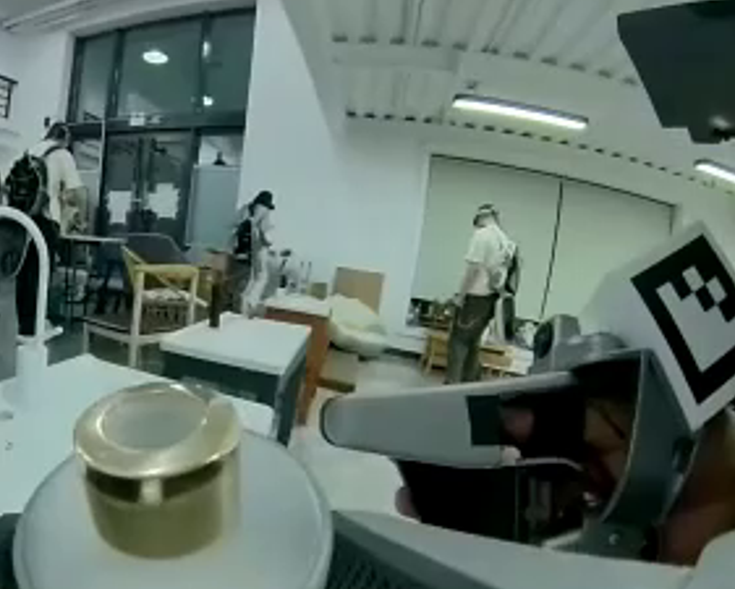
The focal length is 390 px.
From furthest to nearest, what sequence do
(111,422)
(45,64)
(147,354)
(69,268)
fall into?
(45,64)
(69,268)
(147,354)
(111,422)

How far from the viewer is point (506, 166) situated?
522.8 cm

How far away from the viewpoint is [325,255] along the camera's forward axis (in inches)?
195.14

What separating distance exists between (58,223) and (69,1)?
5.07 metres

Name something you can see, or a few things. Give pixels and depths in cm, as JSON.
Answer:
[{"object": "gold cap", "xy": [155, 462], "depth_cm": 5.0}]

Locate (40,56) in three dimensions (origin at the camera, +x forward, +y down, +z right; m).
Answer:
(4.547, -4.311, -4.903)

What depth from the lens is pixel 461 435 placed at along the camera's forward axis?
159 millimetres

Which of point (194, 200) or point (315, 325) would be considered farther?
point (194, 200)

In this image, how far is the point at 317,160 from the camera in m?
4.87

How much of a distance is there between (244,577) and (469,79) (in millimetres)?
4115

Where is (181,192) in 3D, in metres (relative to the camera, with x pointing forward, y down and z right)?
(5.137, -1.524, -2.508)

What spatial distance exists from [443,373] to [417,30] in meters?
3.43

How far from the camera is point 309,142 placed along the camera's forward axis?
484.8 centimetres

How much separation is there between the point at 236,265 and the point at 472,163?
124.81 inches

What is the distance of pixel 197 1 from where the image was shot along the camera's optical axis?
180.64 inches

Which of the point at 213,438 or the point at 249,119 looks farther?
the point at 249,119

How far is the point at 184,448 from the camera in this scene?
5.4cm

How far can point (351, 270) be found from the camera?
16.136 ft
